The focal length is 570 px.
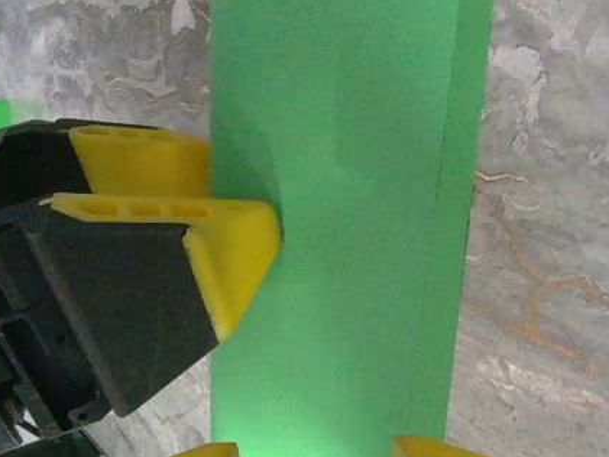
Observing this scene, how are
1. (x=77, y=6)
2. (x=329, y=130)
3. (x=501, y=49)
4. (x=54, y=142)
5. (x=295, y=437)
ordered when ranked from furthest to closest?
(x=77, y=6) > (x=54, y=142) > (x=295, y=437) > (x=329, y=130) > (x=501, y=49)

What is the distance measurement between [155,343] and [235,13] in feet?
0.313

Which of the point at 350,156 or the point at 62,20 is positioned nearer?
the point at 350,156

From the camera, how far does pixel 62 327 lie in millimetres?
143

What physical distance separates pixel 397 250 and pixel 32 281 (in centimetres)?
9.0

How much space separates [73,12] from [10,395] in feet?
0.911

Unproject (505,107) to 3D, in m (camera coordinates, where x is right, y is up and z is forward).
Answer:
(0.047, 0.028, 0.133)

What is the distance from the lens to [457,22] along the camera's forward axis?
128 millimetres

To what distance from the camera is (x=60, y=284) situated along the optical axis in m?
0.133

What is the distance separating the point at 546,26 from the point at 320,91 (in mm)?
57

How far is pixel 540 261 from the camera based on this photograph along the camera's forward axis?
13.1cm

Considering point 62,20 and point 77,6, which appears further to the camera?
point 62,20

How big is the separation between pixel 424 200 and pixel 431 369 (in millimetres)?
46

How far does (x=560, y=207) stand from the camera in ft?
0.410

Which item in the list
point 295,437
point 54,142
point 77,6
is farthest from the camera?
point 77,6

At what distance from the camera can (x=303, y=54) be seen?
153 millimetres

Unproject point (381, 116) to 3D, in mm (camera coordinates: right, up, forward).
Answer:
(19, 28, 142)

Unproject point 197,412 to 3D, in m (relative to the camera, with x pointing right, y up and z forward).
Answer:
(-0.056, -0.097, 0.293)

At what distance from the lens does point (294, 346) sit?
167 mm

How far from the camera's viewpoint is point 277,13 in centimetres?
15.6

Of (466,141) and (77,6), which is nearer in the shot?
(466,141)

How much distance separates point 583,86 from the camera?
0.118m

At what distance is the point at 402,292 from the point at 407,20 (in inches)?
2.61
